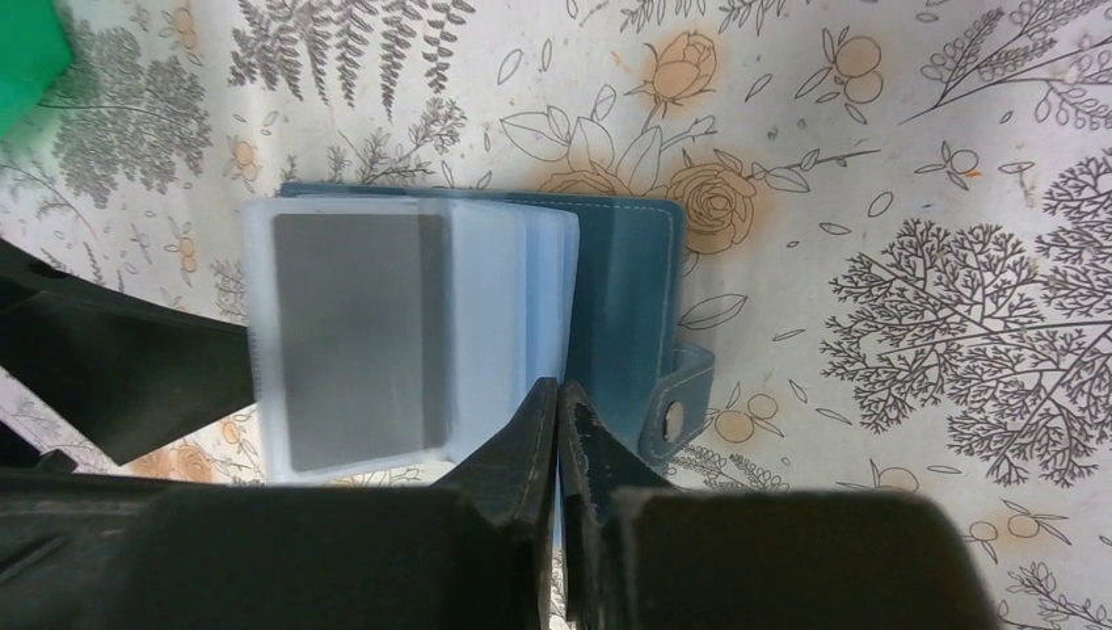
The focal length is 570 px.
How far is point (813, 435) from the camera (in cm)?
16.6
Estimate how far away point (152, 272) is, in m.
0.276
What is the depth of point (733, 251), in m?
0.164
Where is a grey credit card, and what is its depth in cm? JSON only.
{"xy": [354, 335], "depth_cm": 18.0}
